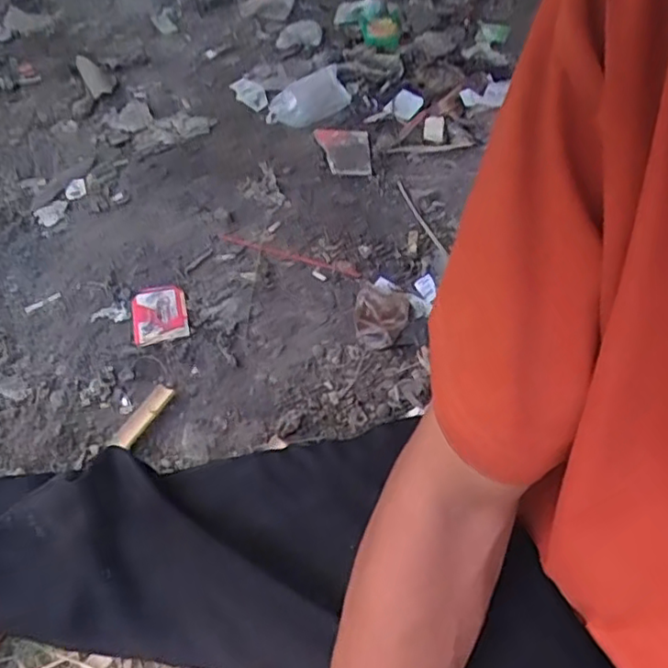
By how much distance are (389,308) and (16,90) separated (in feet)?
3.305

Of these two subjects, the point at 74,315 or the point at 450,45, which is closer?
the point at 74,315

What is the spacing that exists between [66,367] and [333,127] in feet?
2.231

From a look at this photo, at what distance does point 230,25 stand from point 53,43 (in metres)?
0.378

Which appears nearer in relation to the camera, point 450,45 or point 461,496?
point 461,496

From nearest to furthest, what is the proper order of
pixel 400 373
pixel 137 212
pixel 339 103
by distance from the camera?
1. pixel 400 373
2. pixel 137 212
3. pixel 339 103

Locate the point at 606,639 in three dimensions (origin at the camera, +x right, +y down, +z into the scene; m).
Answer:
(0.133, 0.149, 0.315)

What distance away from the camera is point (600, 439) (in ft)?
0.855

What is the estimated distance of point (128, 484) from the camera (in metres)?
0.537

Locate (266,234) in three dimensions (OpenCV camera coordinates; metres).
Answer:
(-0.110, -0.163, 1.058)

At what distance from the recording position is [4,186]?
1.169m

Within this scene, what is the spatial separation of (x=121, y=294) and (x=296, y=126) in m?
0.509

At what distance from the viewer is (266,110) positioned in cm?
127.8

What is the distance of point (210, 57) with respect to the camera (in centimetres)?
135.9

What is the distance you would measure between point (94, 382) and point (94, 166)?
50.3cm

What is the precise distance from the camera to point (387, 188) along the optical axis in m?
1.150

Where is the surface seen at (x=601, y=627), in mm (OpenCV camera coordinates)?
(130, 142, 314)

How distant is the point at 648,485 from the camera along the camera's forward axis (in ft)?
0.857

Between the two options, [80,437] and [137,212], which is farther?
[137,212]

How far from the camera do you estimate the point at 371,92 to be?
132.1 cm

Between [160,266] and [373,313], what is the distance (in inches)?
13.51

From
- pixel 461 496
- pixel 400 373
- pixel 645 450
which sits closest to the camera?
pixel 645 450

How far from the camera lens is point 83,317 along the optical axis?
0.947 m
